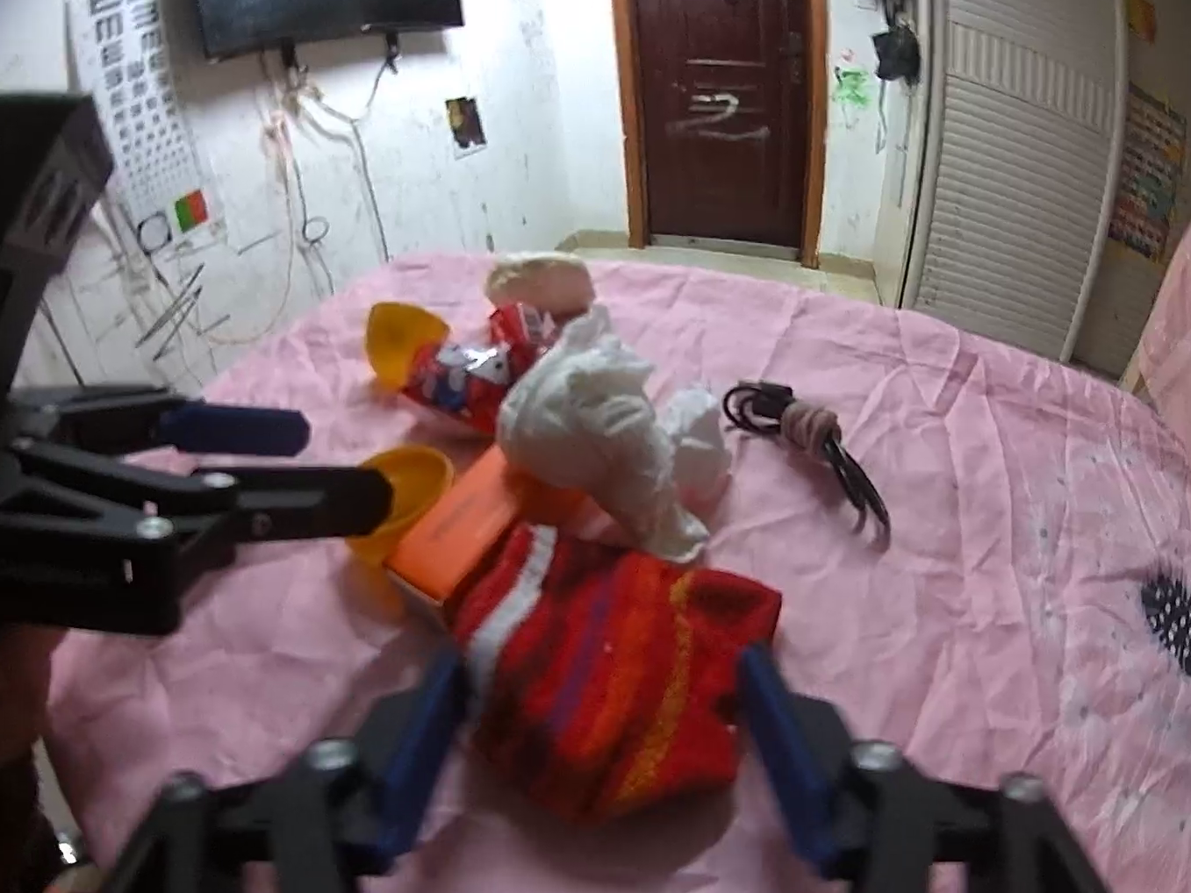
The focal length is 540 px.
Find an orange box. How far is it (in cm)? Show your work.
Position in the image: (454, 541)
Opposite edges: (412, 597), (535, 478)
Size in pixels = sqrt((535 - 412)^2 + (597 - 478)^2) = 171 px
True size ≈ 4.7 cm
Distance = focal length * true size / size in pixels = 540 * 4.7 / 171 = 14.8 cm
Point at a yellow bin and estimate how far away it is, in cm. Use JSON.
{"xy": [419, 474], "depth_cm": 16.7}
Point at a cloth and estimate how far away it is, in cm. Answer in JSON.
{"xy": [600, 656], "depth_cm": 11.2}
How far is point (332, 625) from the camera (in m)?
0.15
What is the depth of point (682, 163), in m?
2.09
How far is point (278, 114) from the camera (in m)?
0.78
